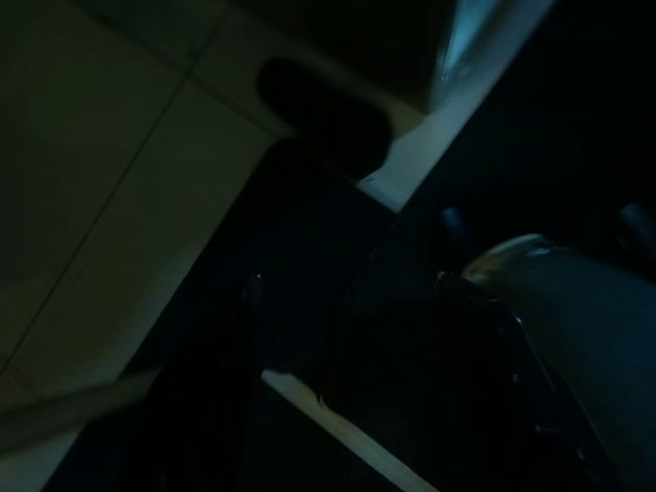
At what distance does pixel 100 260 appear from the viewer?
669 millimetres

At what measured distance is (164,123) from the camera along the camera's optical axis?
2.131ft

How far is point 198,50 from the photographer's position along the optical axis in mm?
640

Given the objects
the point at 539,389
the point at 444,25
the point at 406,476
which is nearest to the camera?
the point at 539,389

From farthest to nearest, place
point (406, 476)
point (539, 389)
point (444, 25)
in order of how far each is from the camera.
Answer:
1. point (406, 476)
2. point (444, 25)
3. point (539, 389)

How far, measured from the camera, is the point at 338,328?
1.970ft

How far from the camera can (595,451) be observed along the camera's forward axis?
0.06 meters

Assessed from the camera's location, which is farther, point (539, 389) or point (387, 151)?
point (387, 151)

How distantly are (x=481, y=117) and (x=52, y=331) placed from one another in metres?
0.67

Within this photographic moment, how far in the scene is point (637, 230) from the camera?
547mm

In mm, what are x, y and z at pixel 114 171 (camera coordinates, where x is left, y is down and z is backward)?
(309, -108, -667)

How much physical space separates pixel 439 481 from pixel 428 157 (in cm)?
40.5

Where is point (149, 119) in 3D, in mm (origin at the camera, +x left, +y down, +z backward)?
(254, -180, -655)

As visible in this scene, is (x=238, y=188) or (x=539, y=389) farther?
(x=238, y=188)

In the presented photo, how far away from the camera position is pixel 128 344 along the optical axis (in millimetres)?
655

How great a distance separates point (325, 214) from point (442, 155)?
167 mm

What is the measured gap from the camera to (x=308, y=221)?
611 mm

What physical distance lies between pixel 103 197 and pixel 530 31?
61.8 cm

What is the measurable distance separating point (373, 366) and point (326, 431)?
0.340 ft

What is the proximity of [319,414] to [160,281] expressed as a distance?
11.09 inches

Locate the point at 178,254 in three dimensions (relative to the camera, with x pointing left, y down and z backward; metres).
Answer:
(0.206, 0.012, -0.641)

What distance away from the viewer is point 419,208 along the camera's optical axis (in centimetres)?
59.1
